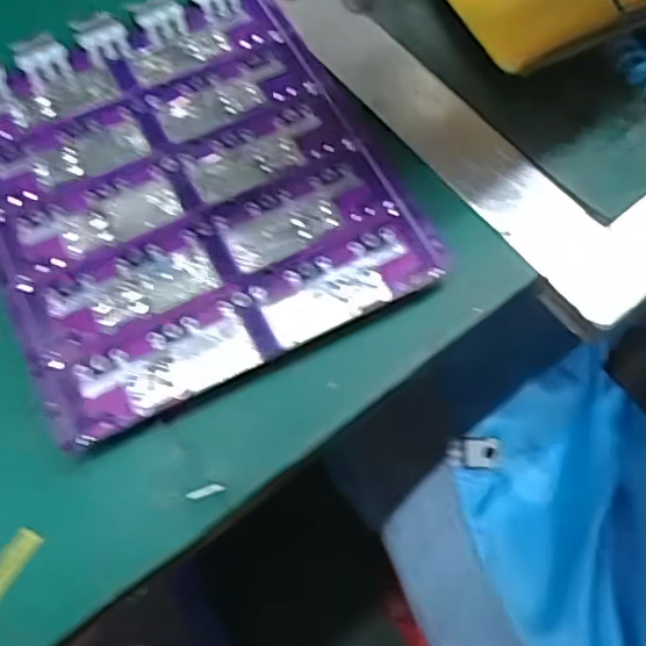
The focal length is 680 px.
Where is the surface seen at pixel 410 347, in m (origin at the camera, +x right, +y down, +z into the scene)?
(0.027, 0.008, 0.210)

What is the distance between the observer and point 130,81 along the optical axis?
23.5 cm

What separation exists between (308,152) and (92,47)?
8.9 centimetres

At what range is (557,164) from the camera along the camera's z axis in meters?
0.242

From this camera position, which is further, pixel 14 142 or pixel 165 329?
pixel 14 142

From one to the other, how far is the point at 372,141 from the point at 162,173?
0.233 ft

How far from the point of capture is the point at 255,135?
0.743ft

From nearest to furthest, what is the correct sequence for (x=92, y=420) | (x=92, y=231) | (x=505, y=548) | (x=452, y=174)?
(x=92, y=420), (x=92, y=231), (x=452, y=174), (x=505, y=548)

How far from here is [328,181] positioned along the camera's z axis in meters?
0.219

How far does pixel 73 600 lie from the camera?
6.98 inches

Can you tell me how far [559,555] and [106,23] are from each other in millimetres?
296

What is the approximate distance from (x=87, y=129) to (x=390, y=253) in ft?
0.364

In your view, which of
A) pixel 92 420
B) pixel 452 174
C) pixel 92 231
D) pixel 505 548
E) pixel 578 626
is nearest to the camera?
pixel 92 420

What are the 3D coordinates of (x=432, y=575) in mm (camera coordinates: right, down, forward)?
(60, 138, 373)

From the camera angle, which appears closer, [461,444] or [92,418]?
[92,418]

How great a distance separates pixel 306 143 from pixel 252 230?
38mm

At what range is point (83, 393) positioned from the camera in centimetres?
18.8

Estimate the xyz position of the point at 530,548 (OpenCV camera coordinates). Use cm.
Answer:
(9.9, 10.8, 32.8)

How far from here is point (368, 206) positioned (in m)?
0.216

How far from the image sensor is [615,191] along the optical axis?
0.773 feet

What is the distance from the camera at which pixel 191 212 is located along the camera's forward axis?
214 millimetres

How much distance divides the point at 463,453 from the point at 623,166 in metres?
0.172

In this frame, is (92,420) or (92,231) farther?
(92,231)
